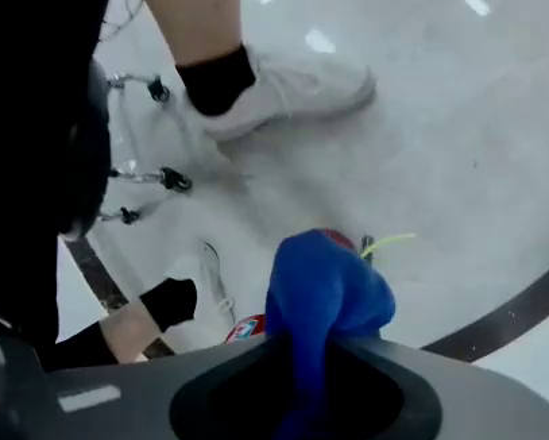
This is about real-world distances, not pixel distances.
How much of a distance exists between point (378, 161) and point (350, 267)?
0.740 ft

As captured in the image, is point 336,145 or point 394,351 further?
point 336,145

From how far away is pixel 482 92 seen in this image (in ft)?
0.585

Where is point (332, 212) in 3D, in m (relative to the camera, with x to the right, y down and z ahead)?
(0.089, -0.012, 0.307)

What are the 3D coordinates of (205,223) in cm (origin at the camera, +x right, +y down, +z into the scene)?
(-13.2, 0.6, 39.0)

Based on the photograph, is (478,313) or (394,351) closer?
(394,351)

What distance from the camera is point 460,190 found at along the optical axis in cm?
23.0

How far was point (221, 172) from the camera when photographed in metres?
0.349

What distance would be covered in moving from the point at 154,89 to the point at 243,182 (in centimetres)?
24.6

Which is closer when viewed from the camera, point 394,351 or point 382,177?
point 394,351

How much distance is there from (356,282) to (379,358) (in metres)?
0.042

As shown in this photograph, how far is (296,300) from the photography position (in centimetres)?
9.4

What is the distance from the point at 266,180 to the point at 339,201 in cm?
12.0

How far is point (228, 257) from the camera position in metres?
0.396

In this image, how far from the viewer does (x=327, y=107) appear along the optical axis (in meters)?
0.266

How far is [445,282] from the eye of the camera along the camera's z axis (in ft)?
0.892

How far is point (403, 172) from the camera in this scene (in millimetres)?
255

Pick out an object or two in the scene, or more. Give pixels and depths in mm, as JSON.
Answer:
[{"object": "blue cloth", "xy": [327, 285], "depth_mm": 93}]
